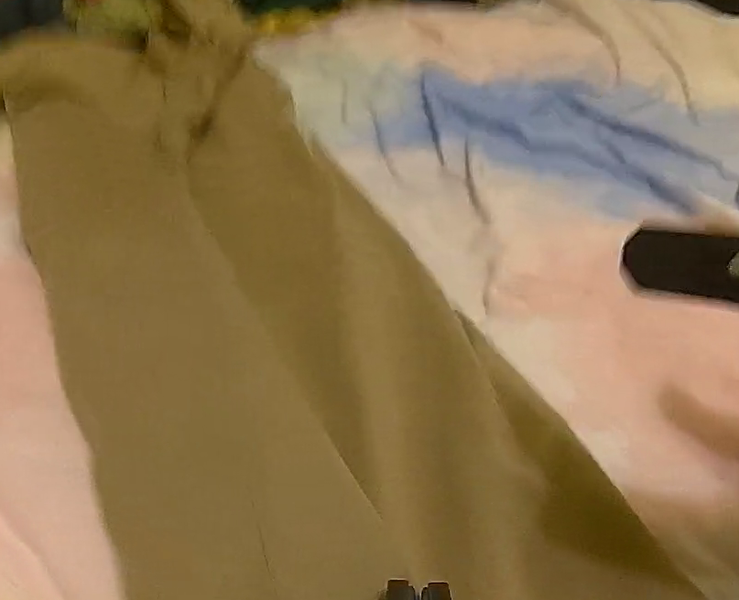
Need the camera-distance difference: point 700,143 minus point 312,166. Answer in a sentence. Along the optical axis, point 700,143 is offset behind point 312,166 by 9.3 centimeters.
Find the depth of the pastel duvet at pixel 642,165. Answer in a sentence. The z-distance from the camera to the pastel duvet at pixel 642,165 is 42.6 centimeters.
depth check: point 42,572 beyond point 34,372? no
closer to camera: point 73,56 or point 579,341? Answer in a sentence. Of point 579,341 and point 73,56, the one nearer the lens is point 579,341.
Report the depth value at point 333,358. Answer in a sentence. Point 333,358 sits 26.3 centimeters from the camera.
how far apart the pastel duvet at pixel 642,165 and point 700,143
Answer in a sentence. A string stretched from the pastel duvet at pixel 642,165 to point 700,143 would measure 8.8 centimeters.
